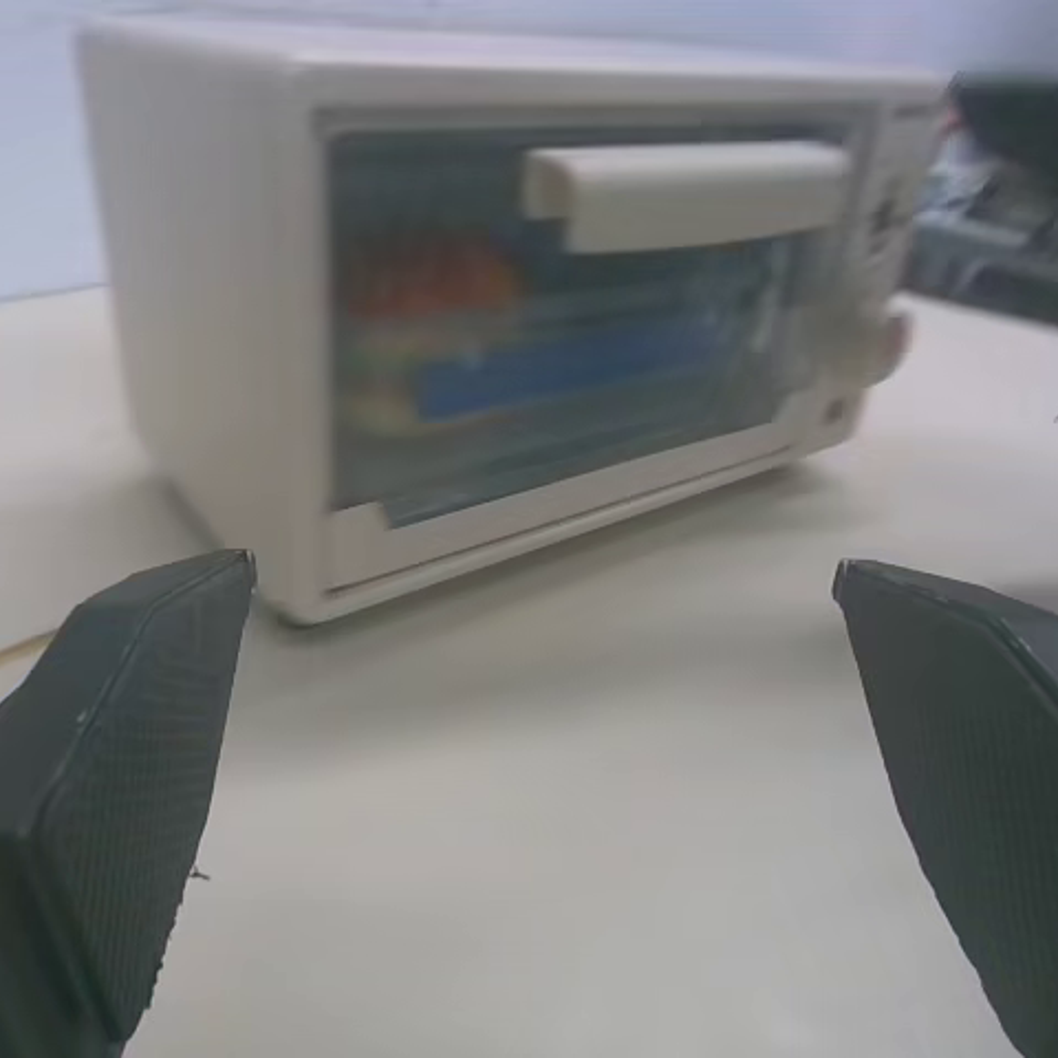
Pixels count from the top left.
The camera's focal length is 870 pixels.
Measured across, the white bar handle at pixel (710, 192) comes to 2.9 cm.
